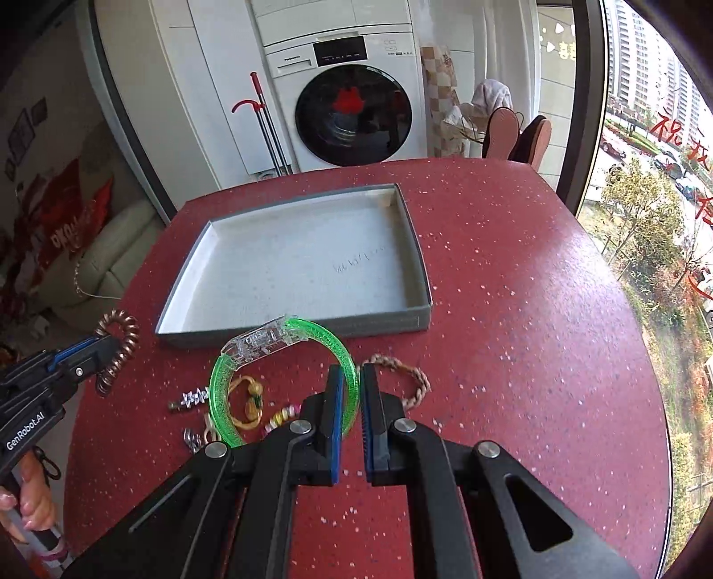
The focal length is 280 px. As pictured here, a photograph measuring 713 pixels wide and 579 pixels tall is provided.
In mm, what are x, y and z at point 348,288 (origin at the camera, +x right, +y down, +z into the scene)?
(-1, -16, 287)

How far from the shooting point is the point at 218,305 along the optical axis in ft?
1.009

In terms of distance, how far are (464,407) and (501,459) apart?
161mm

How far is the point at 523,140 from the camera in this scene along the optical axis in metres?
0.614

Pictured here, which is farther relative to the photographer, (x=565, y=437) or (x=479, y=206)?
(x=479, y=206)

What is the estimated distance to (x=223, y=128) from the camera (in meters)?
0.939

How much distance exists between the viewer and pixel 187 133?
726 millimetres

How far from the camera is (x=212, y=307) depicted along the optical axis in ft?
1.009

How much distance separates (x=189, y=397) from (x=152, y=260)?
33.9 centimetres

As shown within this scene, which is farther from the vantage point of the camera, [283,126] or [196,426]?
[283,126]

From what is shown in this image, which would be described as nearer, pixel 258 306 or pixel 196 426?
pixel 196 426

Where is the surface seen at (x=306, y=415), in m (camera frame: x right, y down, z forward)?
(-0.014, 0.036, 0.083)

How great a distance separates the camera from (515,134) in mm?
587

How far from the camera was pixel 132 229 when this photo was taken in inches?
33.46

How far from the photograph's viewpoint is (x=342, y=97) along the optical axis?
2.921 feet

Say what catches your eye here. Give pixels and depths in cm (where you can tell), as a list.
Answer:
- washer [347,89]: 86.2 cm
- glittery translucent green bangle [285,352]
- speckled red table [512,290]: 25.5 cm
- grey tray [419,276]: 26.2 cm

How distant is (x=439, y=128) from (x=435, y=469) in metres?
1.354

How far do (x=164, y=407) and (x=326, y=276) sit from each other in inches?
9.44
